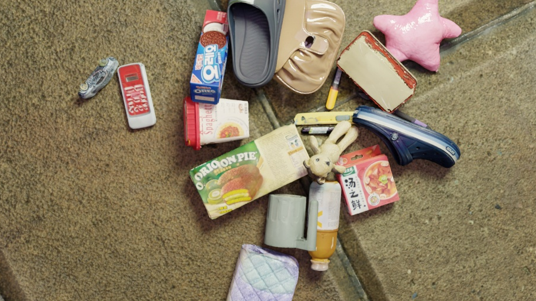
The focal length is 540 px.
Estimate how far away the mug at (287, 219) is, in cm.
112.5
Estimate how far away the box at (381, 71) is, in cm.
114.0
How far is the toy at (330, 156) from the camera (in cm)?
112.7
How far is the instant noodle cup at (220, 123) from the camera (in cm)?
111.1
